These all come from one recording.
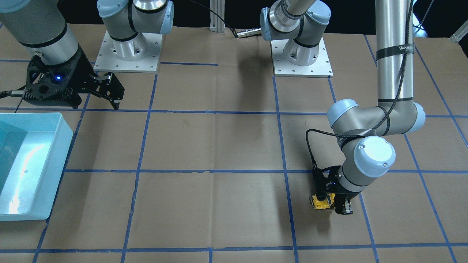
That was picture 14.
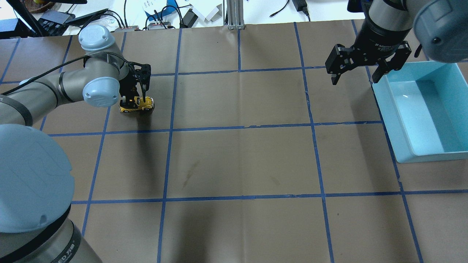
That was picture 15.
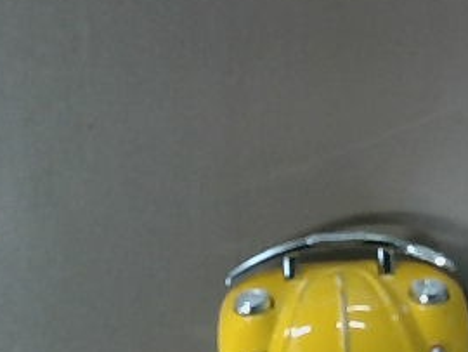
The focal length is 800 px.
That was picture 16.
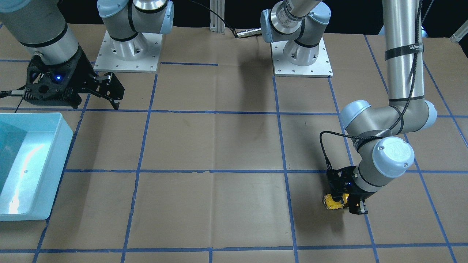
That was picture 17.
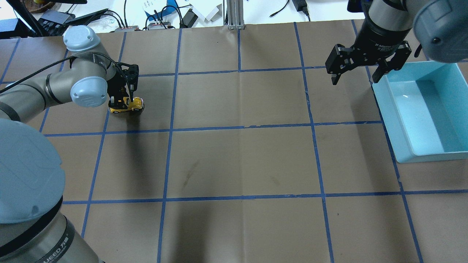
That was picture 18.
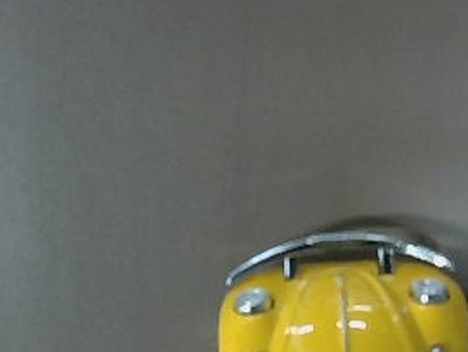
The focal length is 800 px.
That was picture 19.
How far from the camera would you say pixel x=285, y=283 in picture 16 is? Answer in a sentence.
Relative to the camera, pixel x=285, y=283 in picture 16 sits at a depth of 14.9 cm.
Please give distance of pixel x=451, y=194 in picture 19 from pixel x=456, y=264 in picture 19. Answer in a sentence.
The Euclidean distance from pixel x=451, y=194 in picture 19 to pixel x=456, y=264 in picture 19 measures 1.5 cm.
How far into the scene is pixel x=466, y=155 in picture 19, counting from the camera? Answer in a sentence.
The depth of pixel x=466, y=155 in picture 19 is 15.9 cm.
